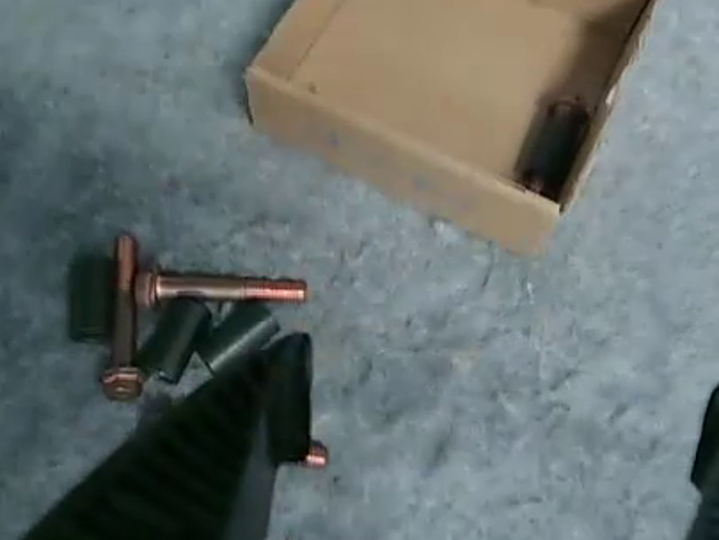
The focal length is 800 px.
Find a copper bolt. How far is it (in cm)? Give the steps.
Pixel: (155, 286)
Opposite edges: (135, 288), (306, 288)
Span in the image = 306 − 135 = 171 px
Real span ≈ 7.4 cm
Depth = focal length × real span / span in the image = 800 × 7.4 / 171 = 34.6 cm
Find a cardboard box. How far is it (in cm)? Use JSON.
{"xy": [451, 16], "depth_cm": 43.5}
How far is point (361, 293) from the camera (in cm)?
36.5
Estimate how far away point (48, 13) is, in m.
0.420
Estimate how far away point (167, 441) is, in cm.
9.9
